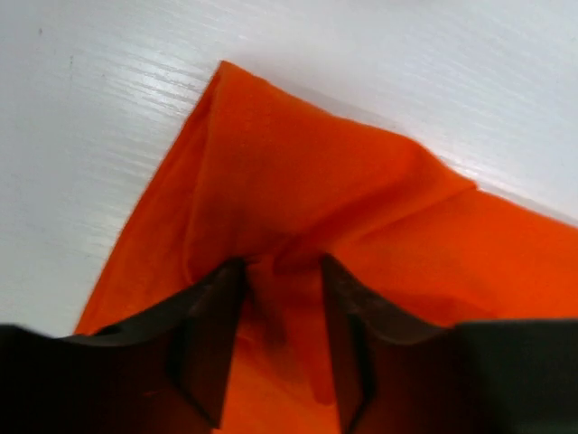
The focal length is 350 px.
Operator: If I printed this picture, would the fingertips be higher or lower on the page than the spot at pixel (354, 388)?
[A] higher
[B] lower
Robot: A
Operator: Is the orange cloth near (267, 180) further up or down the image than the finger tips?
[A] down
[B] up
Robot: B
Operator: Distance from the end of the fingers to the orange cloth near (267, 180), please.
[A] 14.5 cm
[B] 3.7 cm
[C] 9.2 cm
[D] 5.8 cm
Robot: B
